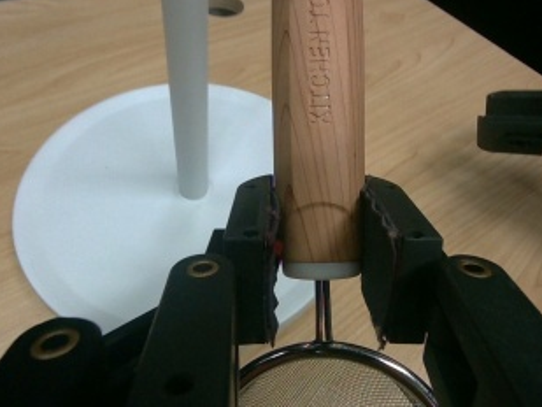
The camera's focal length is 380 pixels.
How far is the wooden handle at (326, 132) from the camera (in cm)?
9.9
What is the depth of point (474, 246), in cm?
27.0
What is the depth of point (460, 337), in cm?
6.2
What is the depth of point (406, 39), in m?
0.420
